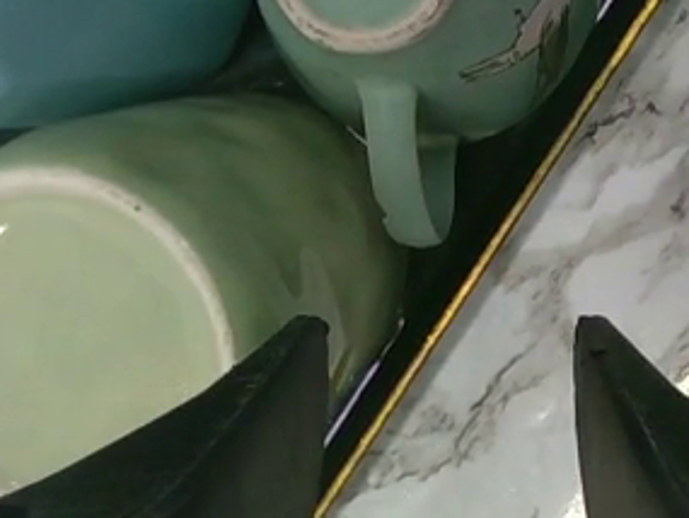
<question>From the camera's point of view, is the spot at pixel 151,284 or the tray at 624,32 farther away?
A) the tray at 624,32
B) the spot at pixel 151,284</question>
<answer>A</answer>
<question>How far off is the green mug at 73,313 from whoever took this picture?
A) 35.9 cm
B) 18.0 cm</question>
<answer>B</answer>
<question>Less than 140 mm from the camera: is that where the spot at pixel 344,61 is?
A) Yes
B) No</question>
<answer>B</answer>
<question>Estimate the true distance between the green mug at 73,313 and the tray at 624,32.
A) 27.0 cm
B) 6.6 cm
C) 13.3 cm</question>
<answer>C</answer>
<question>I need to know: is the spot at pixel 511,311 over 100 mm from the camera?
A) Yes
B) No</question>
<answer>A</answer>
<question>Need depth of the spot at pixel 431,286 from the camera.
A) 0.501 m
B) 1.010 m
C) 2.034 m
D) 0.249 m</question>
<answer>D</answer>
